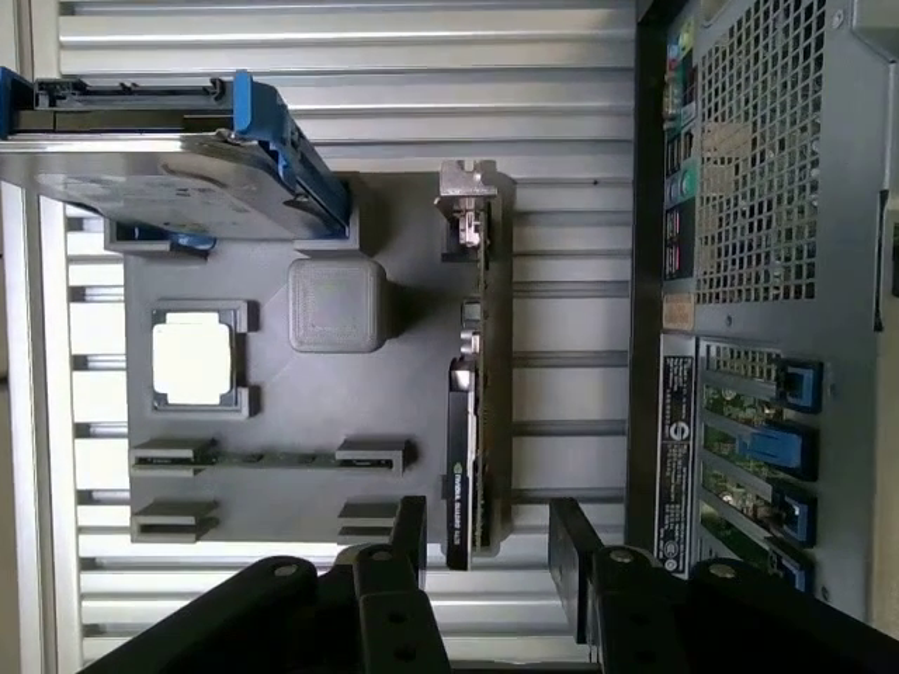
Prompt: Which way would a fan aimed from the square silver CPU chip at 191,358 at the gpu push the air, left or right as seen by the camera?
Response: Right.

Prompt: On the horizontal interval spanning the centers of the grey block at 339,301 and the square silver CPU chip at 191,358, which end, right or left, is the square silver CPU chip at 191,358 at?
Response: Left.

